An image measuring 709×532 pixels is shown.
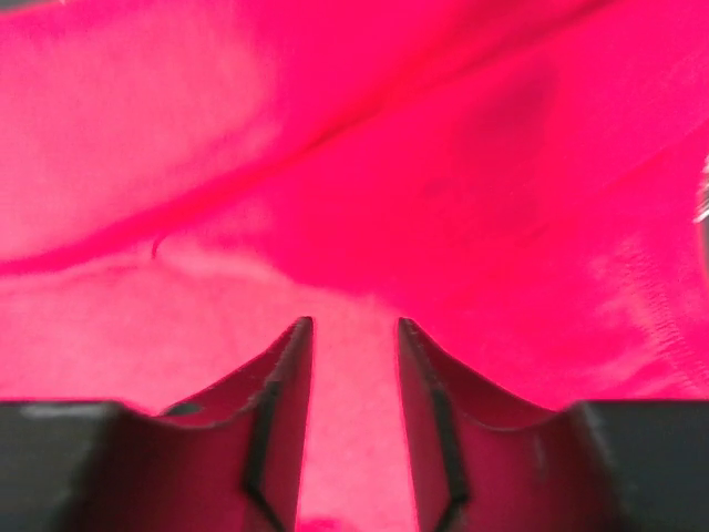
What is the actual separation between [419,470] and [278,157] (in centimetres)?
13.1

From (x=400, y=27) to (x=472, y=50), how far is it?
26 millimetres

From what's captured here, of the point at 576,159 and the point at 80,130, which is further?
the point at 80,130

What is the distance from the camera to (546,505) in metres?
0.041

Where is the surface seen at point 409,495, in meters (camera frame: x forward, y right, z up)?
(0.251, 0.029, -0.131)

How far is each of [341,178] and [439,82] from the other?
5.2cm

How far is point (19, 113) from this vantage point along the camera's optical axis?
0.657ft

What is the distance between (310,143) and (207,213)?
6.2 cm

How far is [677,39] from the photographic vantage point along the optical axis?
5.37 inches

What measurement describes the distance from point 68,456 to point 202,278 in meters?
0.194

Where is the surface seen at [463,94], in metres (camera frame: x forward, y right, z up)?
(0.155, 0.038, 0.063)

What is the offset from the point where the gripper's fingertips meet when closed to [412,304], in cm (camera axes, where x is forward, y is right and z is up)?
(4.9, 2.6, 0.4)

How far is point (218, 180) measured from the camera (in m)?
0.192

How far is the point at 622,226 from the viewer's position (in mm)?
166

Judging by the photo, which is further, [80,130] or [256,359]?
[80,130]

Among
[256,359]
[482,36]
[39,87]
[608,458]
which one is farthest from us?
[39,87]

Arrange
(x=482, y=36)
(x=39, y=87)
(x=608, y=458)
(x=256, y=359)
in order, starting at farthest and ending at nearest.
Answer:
(x=39, y=87) > (x=482, y=36) > (x=256, y=359) > (x=608, y=458)

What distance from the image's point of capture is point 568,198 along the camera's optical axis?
6.55 inches

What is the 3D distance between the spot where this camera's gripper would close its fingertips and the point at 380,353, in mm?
71

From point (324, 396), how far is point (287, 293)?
6.4cm

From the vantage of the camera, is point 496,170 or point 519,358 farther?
point 519,358

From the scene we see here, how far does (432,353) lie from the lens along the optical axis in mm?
108

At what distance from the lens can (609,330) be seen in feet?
0.608

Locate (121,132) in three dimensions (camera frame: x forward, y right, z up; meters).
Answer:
(0.194, -0.107, 0.062)

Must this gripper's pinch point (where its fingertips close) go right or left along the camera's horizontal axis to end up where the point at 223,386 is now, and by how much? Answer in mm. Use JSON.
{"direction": "left", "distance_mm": 26}

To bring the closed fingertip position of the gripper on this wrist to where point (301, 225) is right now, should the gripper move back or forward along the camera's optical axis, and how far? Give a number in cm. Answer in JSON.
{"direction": "forward", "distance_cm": 4.3}

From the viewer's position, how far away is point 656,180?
15.7 cm
